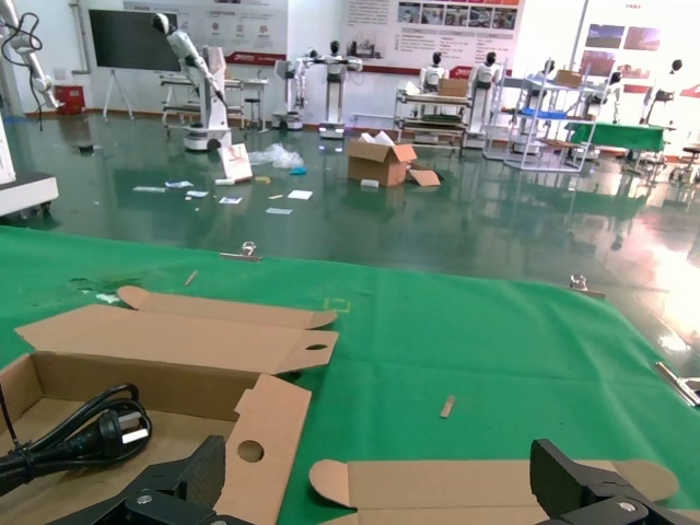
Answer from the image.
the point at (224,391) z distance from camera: 16 inches
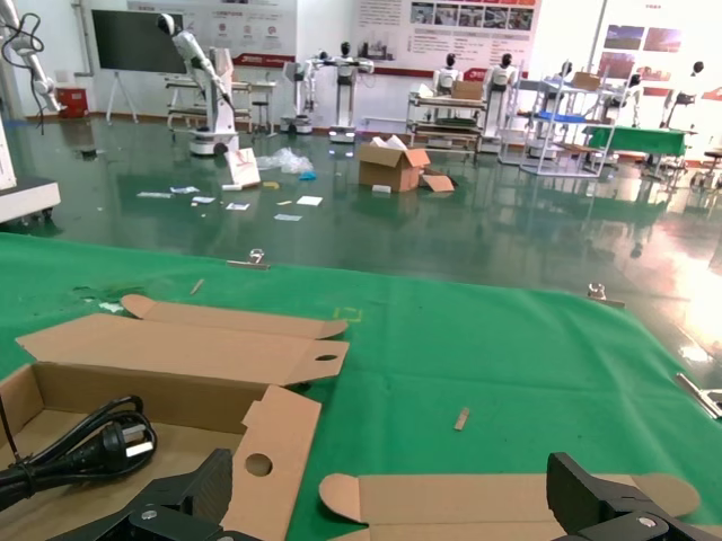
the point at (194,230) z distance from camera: 117 inches
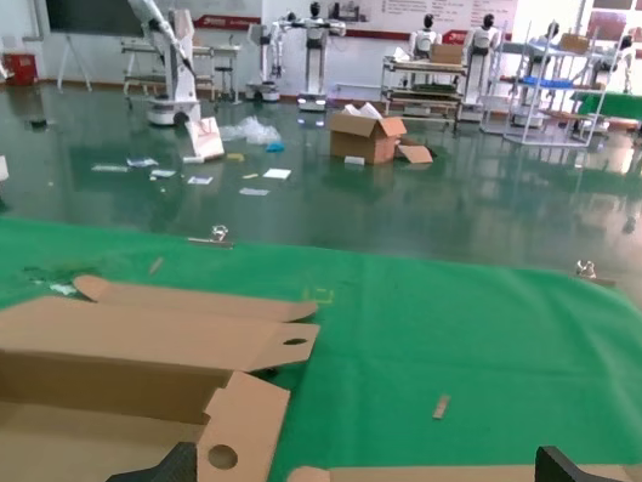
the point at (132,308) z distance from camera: 22 inches
